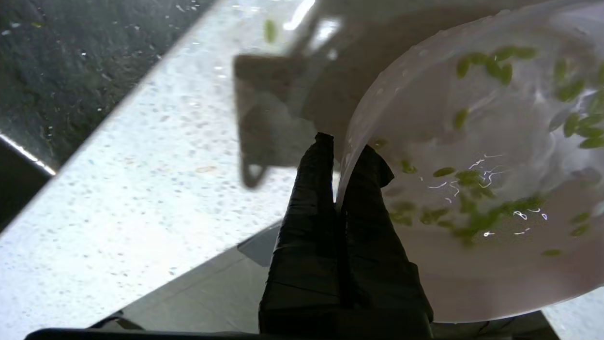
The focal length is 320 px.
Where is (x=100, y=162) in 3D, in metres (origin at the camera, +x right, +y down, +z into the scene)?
(-0.113, -0.004, 0.177)

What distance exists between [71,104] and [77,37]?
0.309 ft

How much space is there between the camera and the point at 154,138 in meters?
0.164

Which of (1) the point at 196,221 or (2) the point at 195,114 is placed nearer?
(2) the point at 195,114

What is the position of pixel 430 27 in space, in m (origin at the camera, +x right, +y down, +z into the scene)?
(0.050, -0.055, 0.123)

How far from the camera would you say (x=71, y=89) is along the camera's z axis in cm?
39.3

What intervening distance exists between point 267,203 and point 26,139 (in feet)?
1.518

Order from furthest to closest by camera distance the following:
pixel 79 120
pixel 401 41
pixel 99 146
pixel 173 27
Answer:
pixel 79 120 > pixel 173 27 > pixel 99 146 > pixel 401 41

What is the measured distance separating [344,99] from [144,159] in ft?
0.366

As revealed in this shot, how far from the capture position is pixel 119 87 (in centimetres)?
38.1

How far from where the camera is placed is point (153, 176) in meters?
0.178

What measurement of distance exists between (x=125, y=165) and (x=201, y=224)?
5.5cm

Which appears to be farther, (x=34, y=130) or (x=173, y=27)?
(x=34, y=130)

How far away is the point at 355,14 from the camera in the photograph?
12.3 cm

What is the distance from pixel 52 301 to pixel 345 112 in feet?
0.969

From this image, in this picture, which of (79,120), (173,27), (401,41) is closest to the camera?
(401,41)

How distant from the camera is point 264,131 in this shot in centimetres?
15.5

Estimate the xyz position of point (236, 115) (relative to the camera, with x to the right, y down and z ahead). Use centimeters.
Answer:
(-3.1, -2.6, 15.2)

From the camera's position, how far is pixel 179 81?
0.145 metres

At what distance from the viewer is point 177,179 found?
0.177 meters

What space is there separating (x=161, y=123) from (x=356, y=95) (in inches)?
3.79

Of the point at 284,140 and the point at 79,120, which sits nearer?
the point at 284,140

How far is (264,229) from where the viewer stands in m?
0.193
